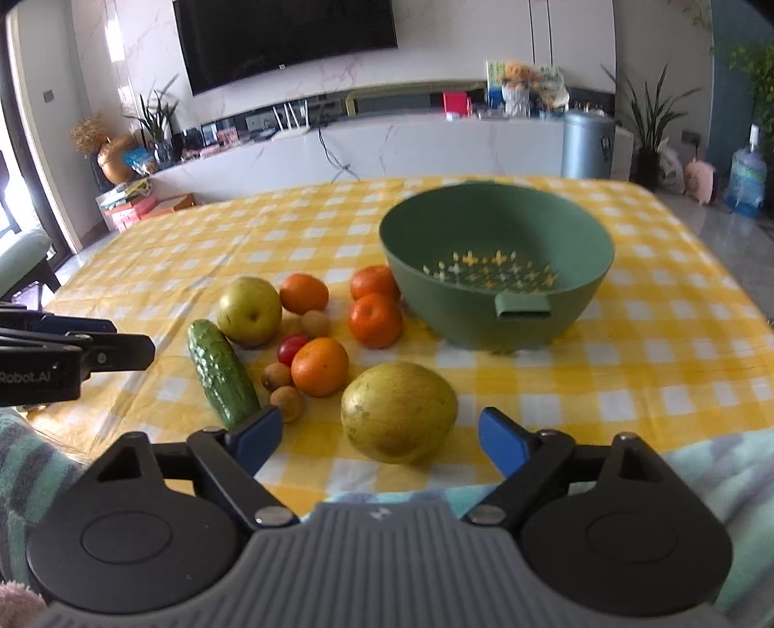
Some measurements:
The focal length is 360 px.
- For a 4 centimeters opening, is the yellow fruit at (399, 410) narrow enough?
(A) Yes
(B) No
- (B)
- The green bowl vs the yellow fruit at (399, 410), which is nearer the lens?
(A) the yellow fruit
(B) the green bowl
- (A)
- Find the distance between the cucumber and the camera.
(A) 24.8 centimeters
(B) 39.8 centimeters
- (A)
